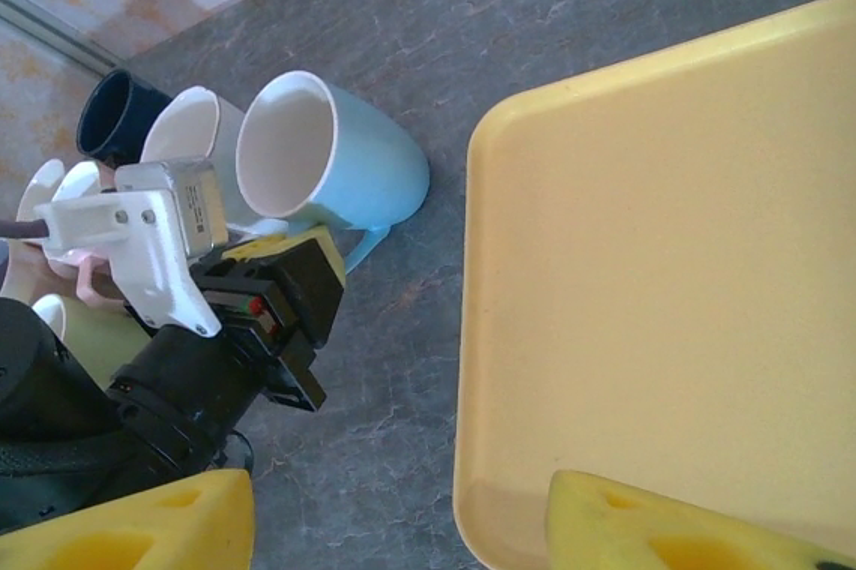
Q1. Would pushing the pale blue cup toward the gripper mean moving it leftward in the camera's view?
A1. no

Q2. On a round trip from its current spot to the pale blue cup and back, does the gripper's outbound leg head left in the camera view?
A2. yes

